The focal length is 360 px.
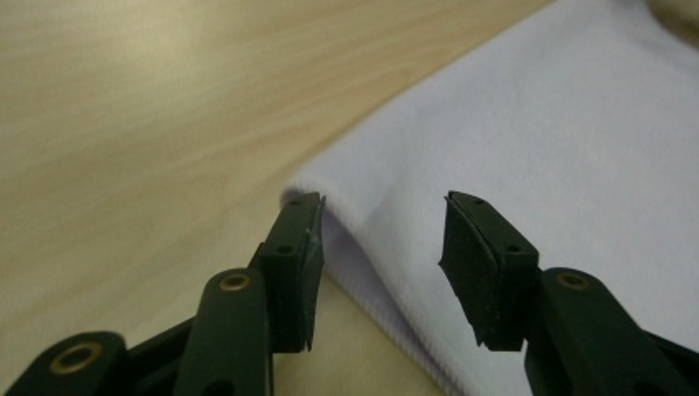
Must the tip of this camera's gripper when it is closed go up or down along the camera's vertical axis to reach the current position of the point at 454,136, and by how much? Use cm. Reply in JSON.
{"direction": "up", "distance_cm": 4.0}

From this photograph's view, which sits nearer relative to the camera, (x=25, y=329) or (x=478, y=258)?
(x=478, y=258)

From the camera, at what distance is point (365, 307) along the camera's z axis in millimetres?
133

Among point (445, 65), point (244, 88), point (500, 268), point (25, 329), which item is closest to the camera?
point (500, 268)

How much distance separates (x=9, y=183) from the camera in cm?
12.4

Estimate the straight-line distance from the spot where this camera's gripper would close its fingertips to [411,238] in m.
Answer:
0.021

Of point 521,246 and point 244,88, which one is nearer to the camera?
point 521,246

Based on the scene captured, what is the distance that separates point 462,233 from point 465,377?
70 millimetres

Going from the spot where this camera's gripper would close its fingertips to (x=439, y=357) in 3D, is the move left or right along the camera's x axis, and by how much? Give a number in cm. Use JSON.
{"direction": "right", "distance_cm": 2.3}

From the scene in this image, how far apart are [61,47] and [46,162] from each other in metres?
0.063

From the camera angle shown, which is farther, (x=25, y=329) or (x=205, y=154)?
(x=205, y=154)

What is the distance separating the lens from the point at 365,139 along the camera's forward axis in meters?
0.163

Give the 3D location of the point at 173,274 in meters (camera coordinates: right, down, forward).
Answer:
(-0.060, 0.026, 0.122)

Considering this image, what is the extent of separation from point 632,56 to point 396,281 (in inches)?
11.02

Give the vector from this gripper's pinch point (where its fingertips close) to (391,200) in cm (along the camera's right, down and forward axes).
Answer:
(0.7, -0.7, 2.6)

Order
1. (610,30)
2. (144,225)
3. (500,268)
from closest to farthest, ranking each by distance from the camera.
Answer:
1. (500,268)
2. (144,225)
3. (610,30)

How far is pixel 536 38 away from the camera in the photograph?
0.826 ft

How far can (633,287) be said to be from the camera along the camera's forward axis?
168mm

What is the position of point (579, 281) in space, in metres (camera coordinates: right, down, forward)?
(0.044, 0.016, 0.067)

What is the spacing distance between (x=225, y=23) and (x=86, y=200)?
117mm

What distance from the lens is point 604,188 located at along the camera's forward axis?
19.7 cm

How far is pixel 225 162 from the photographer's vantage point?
0.149 metres

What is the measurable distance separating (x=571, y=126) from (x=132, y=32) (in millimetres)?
246

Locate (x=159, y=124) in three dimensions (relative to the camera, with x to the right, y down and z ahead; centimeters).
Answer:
(-8.0, -3.1, 15.0)

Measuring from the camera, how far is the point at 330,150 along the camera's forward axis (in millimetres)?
157

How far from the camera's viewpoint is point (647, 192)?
20.4cm

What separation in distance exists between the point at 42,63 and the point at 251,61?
0.087 meters
